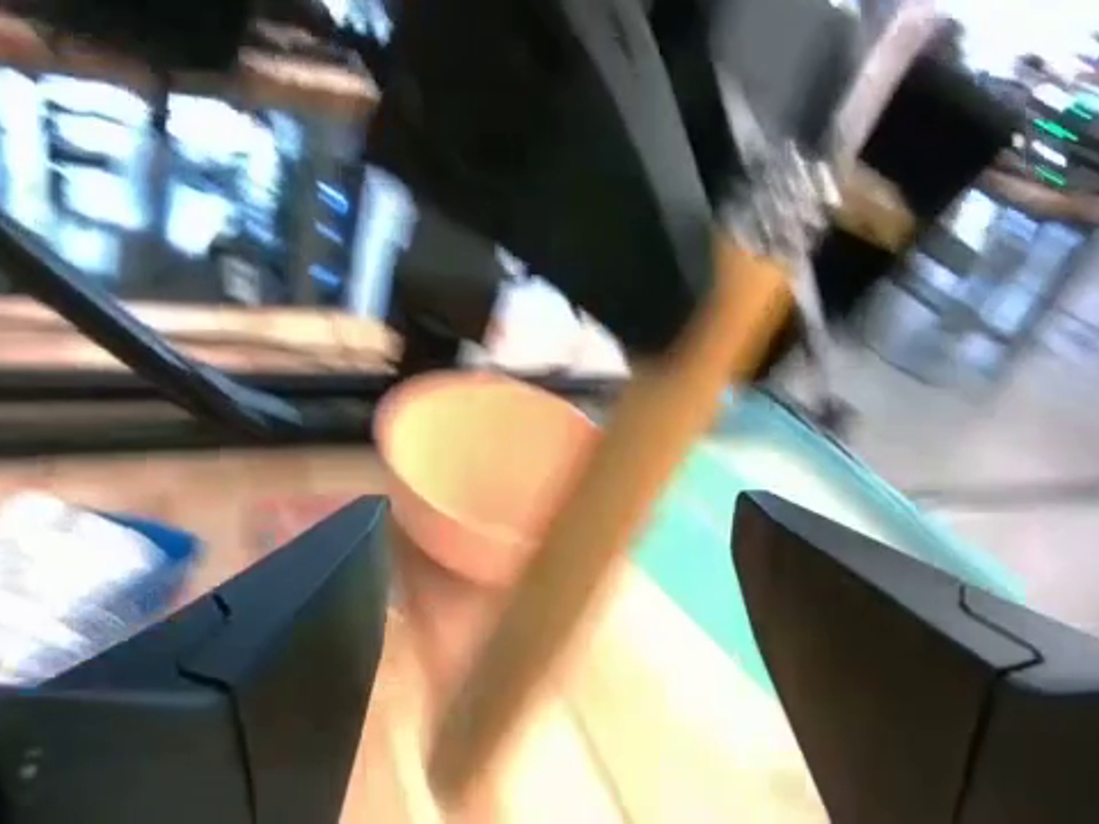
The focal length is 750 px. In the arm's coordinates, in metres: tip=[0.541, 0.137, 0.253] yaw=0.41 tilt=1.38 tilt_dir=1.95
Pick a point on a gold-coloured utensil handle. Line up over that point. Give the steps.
Gold-coloured utensil handle: pixel (605, 516)
Going straight down, the gripper lands at: (582, 533)
Offset right in the picture ≈ -0.001 m
Offset up in the picture ≈ -0.012 m (measured parallel to the ground, though from here the point appears above the landing spot)
Picture right, in the arm's axes = (cos(yaw), sin(yaw)) = (cos(0.41), sin(0.41)) = (0.917, 0.399)
Picture up, in the arm's axes = (-sin(yaw), cos(yaw)) = (-0.399, 0.917)
Move = offset right × picture right + offset up × picture up = -0.001 × (0.917, 0.399) + (-0.012) × (-0.399, 0.917) = (0.004, -0.011) m
New position = tip + move = (0.541, 0.137) + (0.004, -0.011) = (0.545, 0.126) m
Distance to move = √(0.004² + (-0.011)²) = 0.012 m
Lined up to begin with (within 0.02 m)? 0.012 < 0.02, so yes
